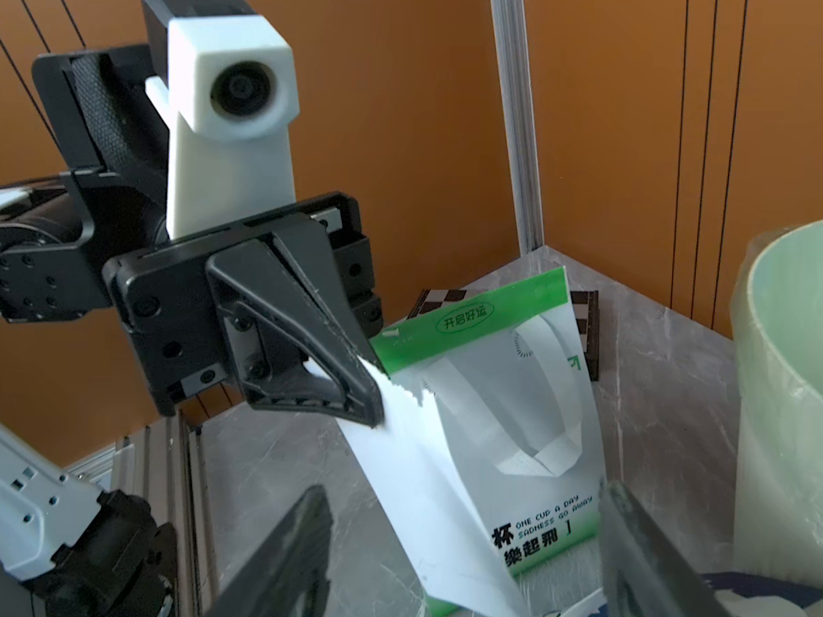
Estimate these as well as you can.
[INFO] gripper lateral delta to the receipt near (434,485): 11 millimetres left.
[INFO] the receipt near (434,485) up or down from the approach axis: Down.
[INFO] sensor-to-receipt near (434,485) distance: 142 millimetres.
